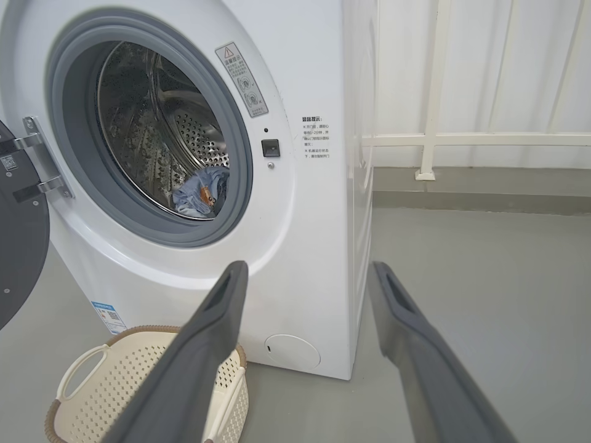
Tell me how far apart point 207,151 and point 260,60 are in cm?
48.5

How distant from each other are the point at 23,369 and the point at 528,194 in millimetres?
1427

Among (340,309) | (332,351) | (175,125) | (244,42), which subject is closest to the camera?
(244,42)

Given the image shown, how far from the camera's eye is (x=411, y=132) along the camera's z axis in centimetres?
102.8

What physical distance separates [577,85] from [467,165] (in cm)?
37.6

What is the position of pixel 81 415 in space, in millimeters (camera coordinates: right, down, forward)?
(-345, 312, 473)

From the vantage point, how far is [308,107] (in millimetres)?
308

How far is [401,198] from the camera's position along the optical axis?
1026mm

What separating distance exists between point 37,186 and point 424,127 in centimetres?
103.2

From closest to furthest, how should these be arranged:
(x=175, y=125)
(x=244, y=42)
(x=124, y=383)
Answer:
(x=244, y=42)
(x=124, y=383)
(x=175, y=125)

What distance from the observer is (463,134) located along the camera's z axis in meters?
0.973

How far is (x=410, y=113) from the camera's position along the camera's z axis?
0.998 m

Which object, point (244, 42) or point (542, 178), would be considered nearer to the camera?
point (244, 42)

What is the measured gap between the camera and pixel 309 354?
1.697ft

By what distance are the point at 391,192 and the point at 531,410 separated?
2.263ft

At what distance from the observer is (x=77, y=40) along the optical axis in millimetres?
353

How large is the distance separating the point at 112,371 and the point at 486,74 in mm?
1207

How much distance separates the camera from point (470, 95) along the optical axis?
93.3 centimetres

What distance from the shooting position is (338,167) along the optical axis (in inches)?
13.07

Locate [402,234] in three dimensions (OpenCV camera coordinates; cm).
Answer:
(32.6, 4.1, 91.4)

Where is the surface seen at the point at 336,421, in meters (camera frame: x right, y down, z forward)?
(0.068, 0.331, 0.495)

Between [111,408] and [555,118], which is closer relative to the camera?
[111,408]

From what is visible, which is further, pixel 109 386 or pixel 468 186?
pixel 468 186
